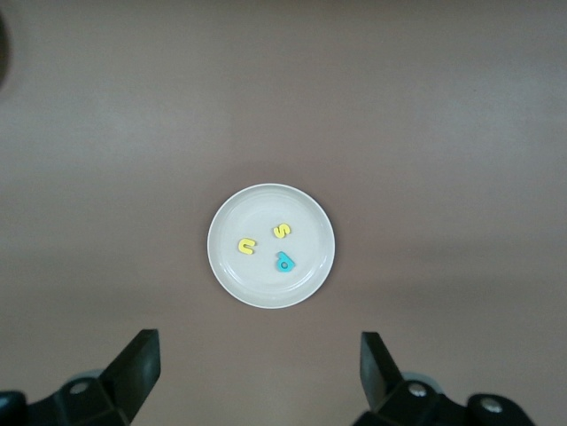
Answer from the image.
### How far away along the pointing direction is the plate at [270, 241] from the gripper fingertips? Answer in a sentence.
The remaining forward travel before the fingers are even with the plate at [270, 241] is 386 millimeters.

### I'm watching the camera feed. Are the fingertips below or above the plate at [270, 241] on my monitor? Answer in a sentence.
In the shot, the fingertips are below the plate at [270, 241].

